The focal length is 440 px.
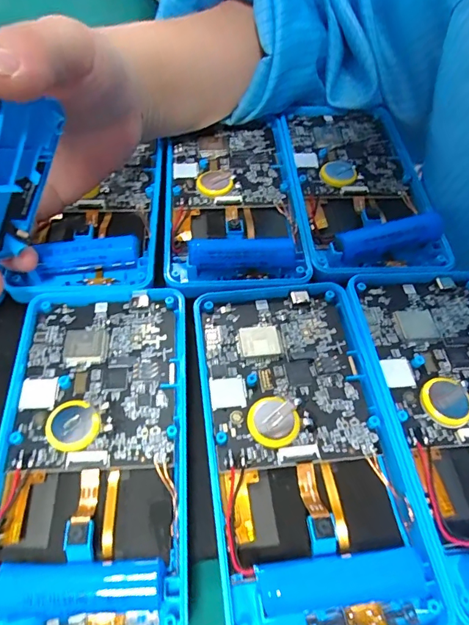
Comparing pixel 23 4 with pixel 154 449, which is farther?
pixel 23 4

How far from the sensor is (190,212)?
24.2cm

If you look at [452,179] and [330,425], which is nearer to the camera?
[330,425]

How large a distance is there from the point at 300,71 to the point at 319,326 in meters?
0.157

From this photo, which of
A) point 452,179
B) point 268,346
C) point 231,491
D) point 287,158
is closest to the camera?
point 231,491

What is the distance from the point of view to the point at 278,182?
25.8cm

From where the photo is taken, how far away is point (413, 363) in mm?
190

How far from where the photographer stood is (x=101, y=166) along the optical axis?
8.67 inches

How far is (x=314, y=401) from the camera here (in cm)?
18.0

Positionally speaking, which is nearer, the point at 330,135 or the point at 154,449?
the point at 154,449

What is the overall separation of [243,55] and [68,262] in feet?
0.516

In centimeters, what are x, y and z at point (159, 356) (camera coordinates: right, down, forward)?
(-3.3, 1.9, 18.9)

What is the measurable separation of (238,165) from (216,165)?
13 millimetres

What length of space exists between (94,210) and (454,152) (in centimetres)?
18.6

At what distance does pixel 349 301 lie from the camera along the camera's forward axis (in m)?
0.206

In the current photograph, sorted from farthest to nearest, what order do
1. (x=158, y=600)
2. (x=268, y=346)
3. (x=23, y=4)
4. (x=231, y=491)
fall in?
(x=23, y=4), (x=268, y=346), (x=231, y=491), (x=158, y=600)

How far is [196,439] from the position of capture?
0.559ft

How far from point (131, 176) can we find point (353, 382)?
0.167 metres

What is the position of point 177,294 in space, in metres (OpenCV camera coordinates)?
(-0.026, -0.008, 0.204)

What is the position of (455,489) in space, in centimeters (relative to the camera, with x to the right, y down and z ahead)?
(8.2, 6.6, 16.5)

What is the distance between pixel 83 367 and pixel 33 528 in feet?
0.208

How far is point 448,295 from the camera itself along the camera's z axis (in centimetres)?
21.4

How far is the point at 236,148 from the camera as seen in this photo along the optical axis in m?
0.275
